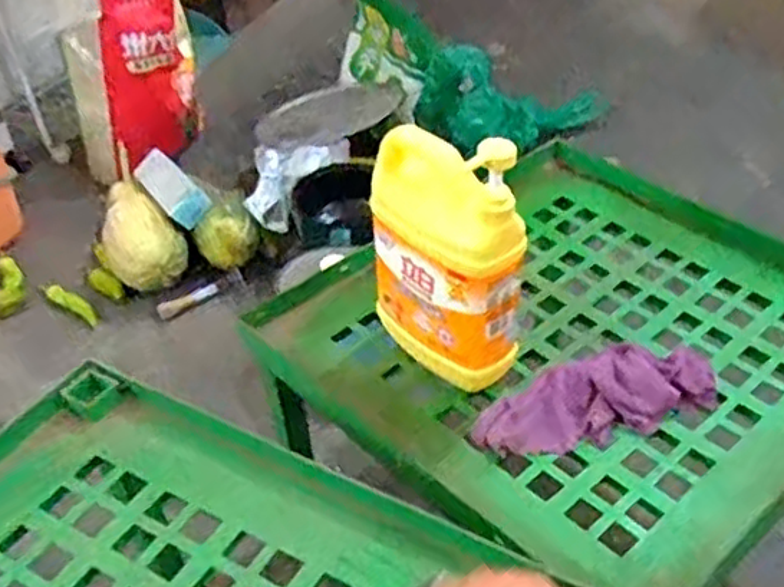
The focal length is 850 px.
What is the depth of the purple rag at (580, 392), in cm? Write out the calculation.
Endpoints: (471, 429), (713, 371)
Actual span ≈ 22.5 cm
Span in the image = √((713 − 471)² + (429 − 371)²) = 249 px
Depth = focal length × actual span / span in the image = 850 × 22.5 / 249 = 76.8 cm
